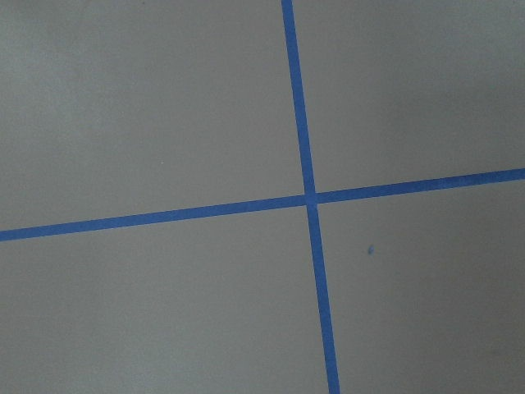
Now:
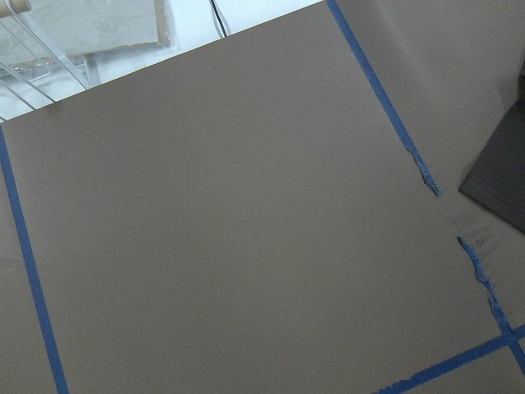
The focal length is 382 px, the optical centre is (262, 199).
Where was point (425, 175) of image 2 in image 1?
out of view
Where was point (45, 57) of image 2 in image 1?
out of view
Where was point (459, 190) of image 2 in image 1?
out of view
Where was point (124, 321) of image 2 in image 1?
[364, 33]
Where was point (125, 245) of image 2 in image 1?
out of view
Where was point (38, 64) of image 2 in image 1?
out of view
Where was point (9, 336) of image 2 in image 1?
[244, 21]
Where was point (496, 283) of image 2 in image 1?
out of view
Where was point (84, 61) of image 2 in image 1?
out of view
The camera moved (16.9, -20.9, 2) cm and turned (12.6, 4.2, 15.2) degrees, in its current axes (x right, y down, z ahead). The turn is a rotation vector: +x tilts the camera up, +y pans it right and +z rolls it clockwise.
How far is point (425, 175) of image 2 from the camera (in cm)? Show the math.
In image 1: out of view, so can't triangulate
Depth by eye ≈ 39.0 cm
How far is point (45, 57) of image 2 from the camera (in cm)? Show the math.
In image 1: out of view, so can't triangulate
Depth by eye ≈ 52.4 cm
